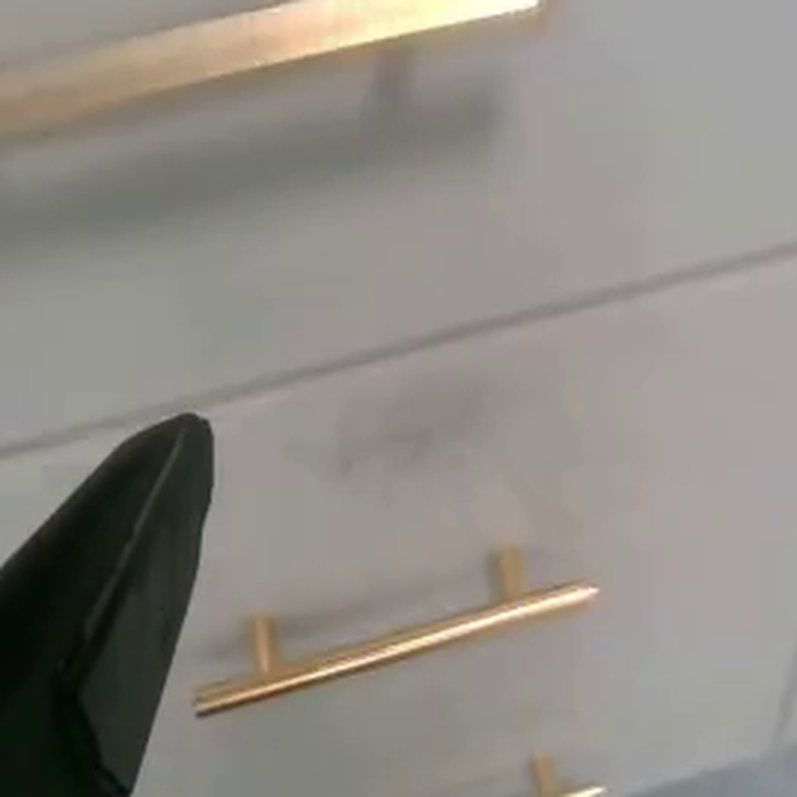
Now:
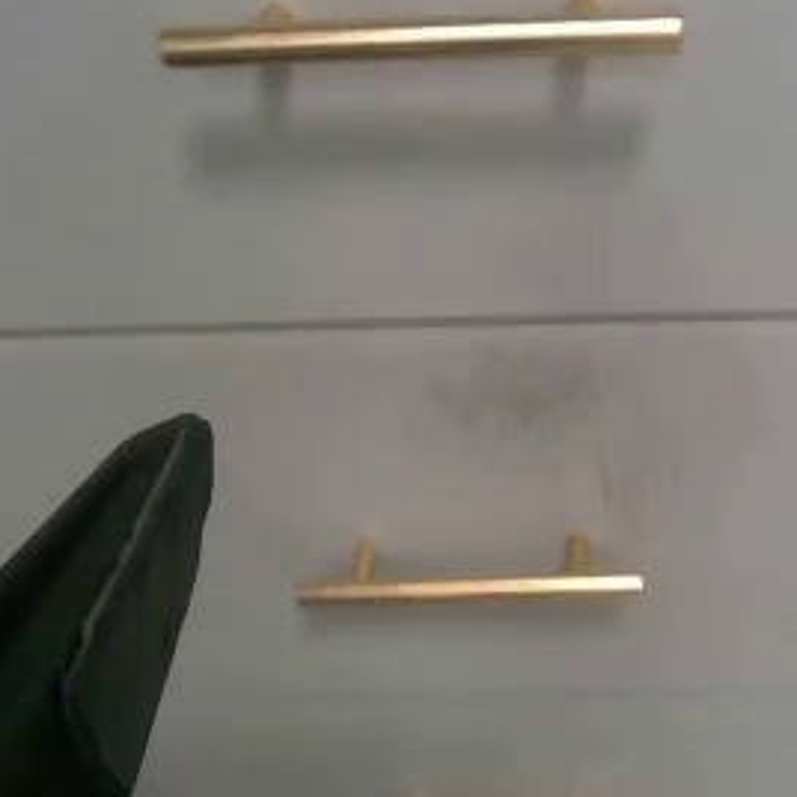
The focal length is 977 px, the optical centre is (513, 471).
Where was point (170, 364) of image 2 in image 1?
hidden
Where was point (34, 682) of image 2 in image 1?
on the gripper
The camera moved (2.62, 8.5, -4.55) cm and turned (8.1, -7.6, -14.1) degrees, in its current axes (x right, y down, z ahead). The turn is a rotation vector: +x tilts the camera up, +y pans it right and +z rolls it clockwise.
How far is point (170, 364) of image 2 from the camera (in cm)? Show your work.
In image 1: hidden, so can't triangulate
Depth by eye ≈ 33.0 cm
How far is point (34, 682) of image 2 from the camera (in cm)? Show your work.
In image 1: it moves with the camera, so can't triangulate
Depth by eye ≈ 8.0 cm
